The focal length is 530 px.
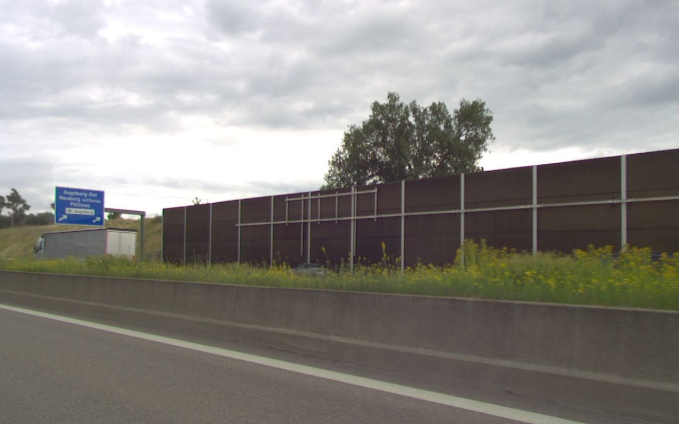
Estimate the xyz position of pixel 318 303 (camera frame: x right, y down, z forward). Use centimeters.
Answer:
(-28, 125, 738)

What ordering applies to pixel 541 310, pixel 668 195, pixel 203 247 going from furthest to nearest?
1. pixel 203 247
2. pixel 668 195
3. pixel 541 310

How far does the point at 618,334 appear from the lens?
4.69 meters

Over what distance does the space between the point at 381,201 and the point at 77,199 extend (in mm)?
41700

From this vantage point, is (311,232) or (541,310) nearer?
(541,310)

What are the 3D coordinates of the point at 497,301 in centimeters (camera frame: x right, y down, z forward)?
(169, 93, 555)

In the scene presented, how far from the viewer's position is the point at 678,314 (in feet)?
14.5

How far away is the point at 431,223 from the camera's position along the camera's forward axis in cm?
3658

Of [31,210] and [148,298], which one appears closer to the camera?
[148,298]

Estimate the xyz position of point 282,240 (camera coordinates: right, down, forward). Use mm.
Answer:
(-5134, 2546, 47539)

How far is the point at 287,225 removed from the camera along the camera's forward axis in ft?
153

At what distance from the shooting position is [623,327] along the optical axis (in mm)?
4680

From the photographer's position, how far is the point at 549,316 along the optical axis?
5117mm

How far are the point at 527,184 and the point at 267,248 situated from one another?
25.2 metres

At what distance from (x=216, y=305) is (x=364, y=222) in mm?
32186

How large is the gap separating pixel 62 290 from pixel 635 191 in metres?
27.3

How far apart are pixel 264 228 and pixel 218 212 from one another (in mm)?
7634

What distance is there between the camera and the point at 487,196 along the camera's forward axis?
111 ft

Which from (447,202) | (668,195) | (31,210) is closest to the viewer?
(668,195)

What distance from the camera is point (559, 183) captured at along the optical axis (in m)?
30.8

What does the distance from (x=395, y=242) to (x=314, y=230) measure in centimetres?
881

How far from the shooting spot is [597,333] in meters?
4.83

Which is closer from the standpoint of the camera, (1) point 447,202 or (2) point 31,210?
(1) point 447,202
